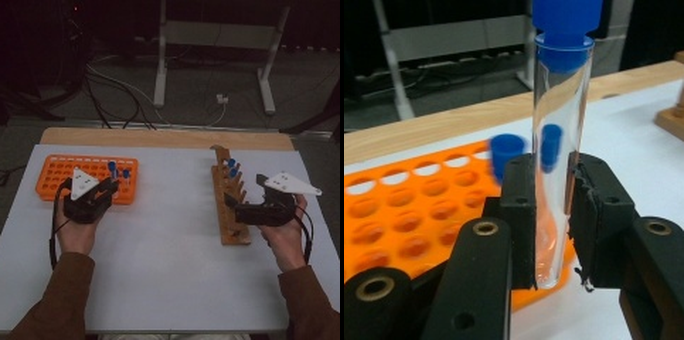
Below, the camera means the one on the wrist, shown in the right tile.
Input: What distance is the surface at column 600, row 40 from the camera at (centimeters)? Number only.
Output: 250.4
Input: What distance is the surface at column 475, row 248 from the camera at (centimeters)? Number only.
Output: 6.4
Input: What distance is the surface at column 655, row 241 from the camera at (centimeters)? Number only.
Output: 6.5
